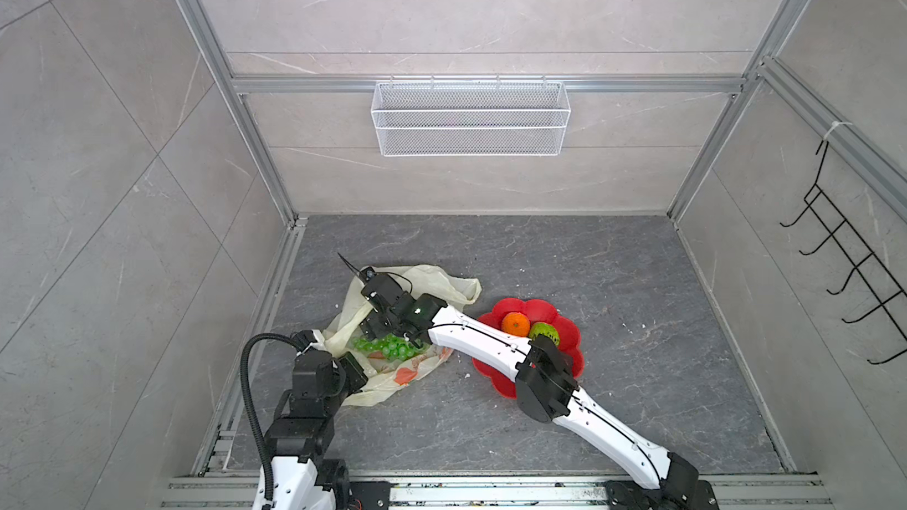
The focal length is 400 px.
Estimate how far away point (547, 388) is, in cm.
64.1
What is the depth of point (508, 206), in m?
1.252
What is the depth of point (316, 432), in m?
0.569
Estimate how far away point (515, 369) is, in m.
0.636
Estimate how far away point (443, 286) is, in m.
0.901
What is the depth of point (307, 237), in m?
1.183
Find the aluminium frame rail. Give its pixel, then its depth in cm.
(296, 224), 124.3 cm
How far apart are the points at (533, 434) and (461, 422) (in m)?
0.151
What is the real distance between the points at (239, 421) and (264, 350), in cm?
16.2
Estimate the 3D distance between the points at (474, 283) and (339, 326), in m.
0.320
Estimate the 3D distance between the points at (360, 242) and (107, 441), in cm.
67.0
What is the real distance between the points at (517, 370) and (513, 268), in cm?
49.4
